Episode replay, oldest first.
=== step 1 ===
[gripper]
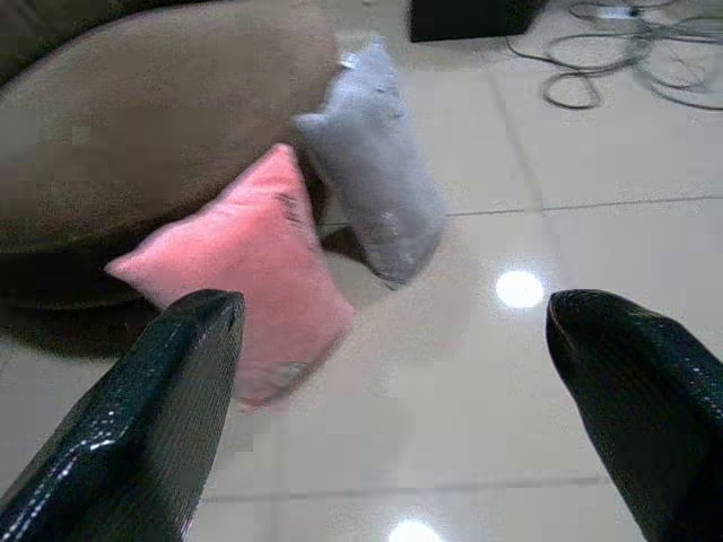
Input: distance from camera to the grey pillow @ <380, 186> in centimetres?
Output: 80.8 centimeters.
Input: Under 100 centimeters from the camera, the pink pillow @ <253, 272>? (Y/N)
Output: Y.
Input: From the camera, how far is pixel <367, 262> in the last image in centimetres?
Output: 98.6 centimeters.
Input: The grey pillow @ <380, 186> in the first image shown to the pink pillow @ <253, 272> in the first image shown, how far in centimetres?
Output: 29.6 centimeters.
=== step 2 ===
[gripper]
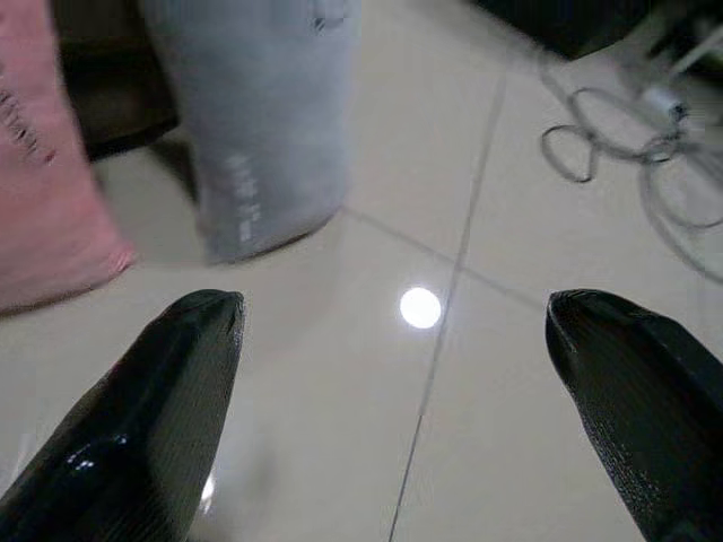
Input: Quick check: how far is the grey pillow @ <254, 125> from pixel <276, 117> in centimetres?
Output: 2.5 centimeters.
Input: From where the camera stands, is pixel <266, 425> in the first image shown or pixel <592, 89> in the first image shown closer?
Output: Pixel <266, 425> in the first image shown.
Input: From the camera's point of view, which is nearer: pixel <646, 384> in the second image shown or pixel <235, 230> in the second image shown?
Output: Pixel <646, 384> in the second image shown.
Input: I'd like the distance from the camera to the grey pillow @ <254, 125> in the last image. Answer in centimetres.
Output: 49.7 centimeters.
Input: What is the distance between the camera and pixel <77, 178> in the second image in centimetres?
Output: 45.6 centimeters.
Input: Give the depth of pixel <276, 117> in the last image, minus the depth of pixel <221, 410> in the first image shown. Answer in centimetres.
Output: 40.7 centimeters.
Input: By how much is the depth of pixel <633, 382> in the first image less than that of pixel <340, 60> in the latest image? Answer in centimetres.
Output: 44.9 centimeters.
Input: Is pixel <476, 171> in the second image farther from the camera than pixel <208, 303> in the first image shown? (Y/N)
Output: Y.
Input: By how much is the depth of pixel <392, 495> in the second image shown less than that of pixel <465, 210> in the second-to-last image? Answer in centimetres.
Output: 47.2 centimeters.
